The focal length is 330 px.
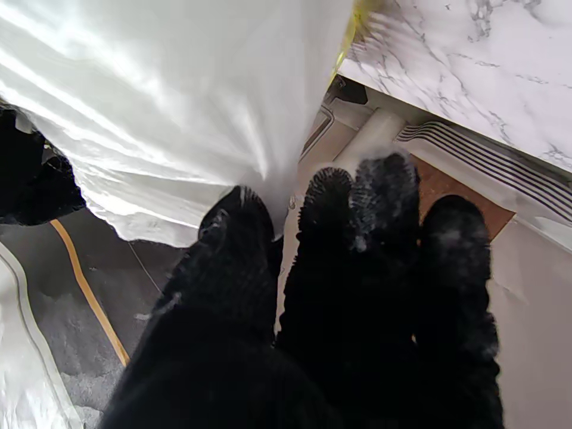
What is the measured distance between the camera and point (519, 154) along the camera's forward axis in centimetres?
40.0

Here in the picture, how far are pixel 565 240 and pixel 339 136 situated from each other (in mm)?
339

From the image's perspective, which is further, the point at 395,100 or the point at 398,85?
the point at 395,100

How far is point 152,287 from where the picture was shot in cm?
64.0

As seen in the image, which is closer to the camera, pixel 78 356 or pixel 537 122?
pixel 537 122

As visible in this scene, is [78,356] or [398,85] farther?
[78,356]

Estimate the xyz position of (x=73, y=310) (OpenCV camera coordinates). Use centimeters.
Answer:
(-47.3, 21.4, 73.0)

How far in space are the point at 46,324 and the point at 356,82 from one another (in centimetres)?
85.1

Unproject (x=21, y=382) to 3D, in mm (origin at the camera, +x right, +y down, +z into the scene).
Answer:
(-619, 394, 757)

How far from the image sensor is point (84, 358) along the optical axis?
26.73 inches

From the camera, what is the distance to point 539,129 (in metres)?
0.31

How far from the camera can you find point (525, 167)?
15.67 inches

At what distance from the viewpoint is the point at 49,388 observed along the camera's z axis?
707 mm

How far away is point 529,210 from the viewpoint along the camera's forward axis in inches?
15.43

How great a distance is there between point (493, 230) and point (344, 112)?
293mm

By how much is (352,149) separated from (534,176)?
0.804 feet

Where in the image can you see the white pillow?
(161, 107)

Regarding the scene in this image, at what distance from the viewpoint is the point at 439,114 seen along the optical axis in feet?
1.39
